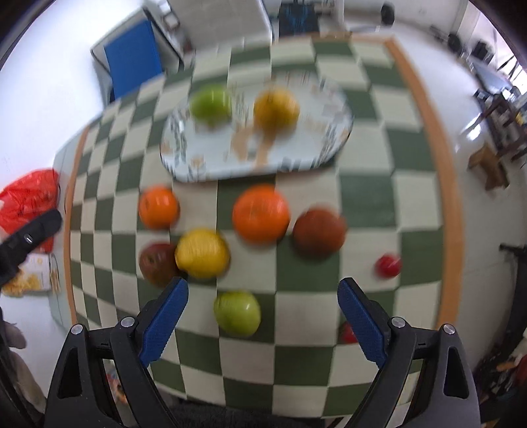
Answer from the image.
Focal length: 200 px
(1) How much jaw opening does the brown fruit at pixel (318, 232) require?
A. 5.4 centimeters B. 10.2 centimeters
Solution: A
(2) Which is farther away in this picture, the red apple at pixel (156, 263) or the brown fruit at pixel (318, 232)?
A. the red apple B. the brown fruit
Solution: A
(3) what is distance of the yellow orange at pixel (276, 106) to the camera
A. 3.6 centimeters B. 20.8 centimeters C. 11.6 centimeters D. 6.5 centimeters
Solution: B
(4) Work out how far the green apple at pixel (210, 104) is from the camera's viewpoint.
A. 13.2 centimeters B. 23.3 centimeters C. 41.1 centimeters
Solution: B
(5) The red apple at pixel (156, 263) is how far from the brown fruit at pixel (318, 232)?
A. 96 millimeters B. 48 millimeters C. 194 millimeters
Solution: C
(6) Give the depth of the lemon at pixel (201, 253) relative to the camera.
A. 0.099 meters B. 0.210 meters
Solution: B
